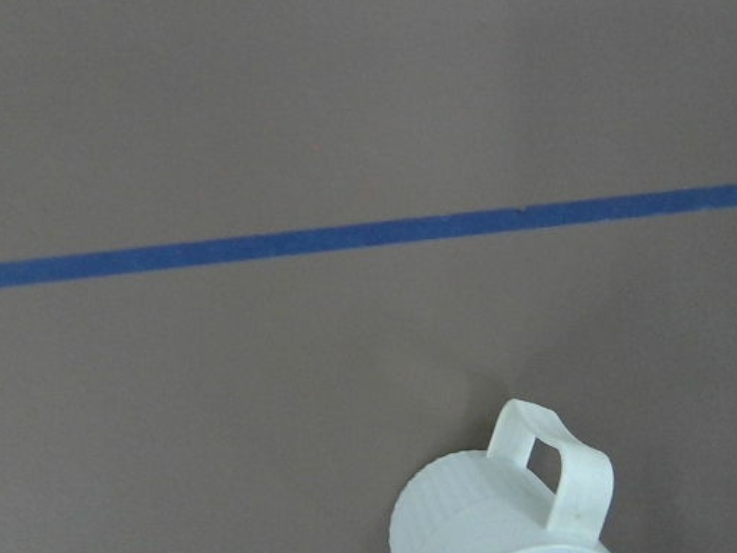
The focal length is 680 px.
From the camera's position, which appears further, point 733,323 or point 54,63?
point 733,323

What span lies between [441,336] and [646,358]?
9.4cm

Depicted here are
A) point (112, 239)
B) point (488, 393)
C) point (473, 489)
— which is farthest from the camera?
point (488, 393)

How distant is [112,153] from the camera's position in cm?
27.8

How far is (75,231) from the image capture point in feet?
0.92

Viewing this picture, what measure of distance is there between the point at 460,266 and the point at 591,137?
0.08 m

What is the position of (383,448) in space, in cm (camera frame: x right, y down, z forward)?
(0.6, 7.6, 30.1)

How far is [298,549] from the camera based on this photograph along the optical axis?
0.992 ft

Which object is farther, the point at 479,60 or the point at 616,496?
the point at 616,496

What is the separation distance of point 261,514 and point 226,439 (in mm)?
37

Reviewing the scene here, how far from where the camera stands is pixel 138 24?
273 mm

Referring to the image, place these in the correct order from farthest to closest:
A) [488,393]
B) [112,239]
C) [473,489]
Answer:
[488,393]
[112,239]
[473,489]

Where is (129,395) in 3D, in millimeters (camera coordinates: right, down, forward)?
(-101, 50, 289)

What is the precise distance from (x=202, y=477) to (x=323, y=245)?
0.11m

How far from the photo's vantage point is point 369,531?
304mm

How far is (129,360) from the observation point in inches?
11.32

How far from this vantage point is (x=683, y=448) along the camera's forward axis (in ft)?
1.02

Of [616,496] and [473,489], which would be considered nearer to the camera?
[473,489]

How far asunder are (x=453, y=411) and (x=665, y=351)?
0.10 meters

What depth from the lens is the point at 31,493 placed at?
0.29 meters

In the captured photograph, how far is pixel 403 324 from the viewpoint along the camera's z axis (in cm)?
29.6

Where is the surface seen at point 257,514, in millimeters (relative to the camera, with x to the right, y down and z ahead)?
(-49, 105, 299)

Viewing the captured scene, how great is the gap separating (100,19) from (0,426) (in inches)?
6.78
